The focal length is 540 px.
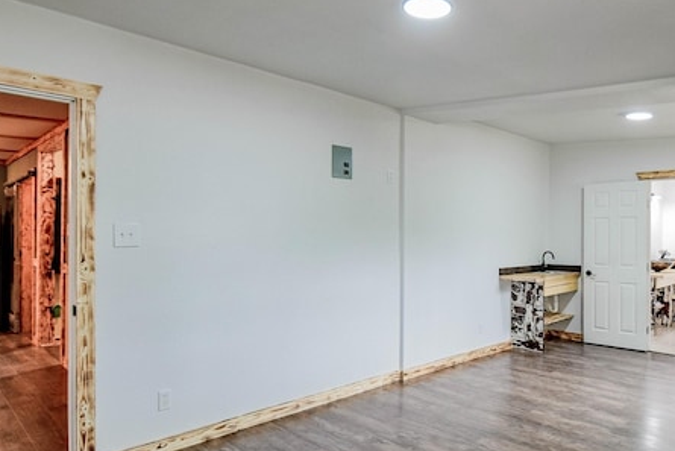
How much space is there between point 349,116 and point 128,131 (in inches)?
71.6

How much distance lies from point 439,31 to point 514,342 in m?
4.37

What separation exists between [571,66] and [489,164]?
99.7 inches

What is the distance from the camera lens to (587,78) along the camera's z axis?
3.57 metres

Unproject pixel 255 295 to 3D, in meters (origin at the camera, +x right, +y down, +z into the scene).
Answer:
(-0.56, 0.48, 3.74)

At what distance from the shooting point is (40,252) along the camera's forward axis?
252 inches

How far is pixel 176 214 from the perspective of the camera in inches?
131

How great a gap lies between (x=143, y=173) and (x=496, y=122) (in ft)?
12.2

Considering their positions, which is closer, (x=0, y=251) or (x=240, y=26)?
(x=240, y=26)

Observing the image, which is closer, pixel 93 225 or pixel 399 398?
pixel 93 225

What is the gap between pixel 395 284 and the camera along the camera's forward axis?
476 cm

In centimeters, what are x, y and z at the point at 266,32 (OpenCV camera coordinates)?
(-38, -105, 298)

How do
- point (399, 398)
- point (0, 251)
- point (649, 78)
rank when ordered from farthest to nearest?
point (0, 251), point (399, 398), point (649, 78)

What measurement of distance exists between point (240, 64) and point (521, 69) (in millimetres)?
1837

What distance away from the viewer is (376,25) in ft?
9.10

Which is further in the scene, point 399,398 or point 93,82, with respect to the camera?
point 399,398

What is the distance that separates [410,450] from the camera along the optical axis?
3274mm

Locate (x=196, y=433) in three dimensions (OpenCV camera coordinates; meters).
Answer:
(-0.88, 1.31, 3.43)

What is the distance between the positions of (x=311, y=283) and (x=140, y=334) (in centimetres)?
132

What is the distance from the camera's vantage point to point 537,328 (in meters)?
5.94

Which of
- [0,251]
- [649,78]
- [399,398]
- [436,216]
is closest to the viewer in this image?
[649,78]

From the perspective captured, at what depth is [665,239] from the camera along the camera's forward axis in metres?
8.93

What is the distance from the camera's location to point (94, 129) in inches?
118
